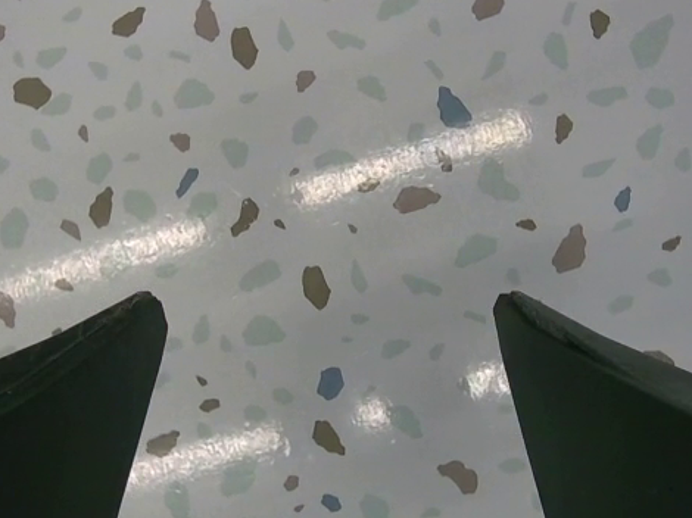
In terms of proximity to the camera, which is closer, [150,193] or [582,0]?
[582,0]

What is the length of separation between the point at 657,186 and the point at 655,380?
19.2 cm

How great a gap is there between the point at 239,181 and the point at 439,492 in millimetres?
171

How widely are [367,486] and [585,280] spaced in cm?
13.7

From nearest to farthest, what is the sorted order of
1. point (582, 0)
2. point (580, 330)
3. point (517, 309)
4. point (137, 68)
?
point (580, 330), point (517, 309), point (582, 0), point (137, 68)

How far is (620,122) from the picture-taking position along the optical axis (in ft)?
0.831

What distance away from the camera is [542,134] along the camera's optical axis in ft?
0.844

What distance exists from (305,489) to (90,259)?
0.153 m

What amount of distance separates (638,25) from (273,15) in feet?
0.538

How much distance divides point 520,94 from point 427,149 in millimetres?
47

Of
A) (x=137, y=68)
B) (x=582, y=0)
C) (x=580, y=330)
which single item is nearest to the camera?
(x=580, y=330)

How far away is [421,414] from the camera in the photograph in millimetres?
269

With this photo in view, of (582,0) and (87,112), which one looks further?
(87,112)

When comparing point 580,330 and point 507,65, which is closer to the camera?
point 580,330

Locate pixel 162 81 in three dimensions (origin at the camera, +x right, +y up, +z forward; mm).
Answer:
(-89, 86, 276)

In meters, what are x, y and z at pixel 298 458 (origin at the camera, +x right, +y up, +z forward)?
(-0.023, -0.094, 0.276)

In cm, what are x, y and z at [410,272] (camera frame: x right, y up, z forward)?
(2.9, -0.6, 26.7)

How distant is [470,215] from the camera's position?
0.263m

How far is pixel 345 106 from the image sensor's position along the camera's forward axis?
0.266 m

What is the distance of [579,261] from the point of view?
0.258 m

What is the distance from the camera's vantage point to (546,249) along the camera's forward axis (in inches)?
10.22

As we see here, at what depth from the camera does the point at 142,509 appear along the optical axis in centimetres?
28.7

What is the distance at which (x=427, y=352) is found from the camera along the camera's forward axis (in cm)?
26.7
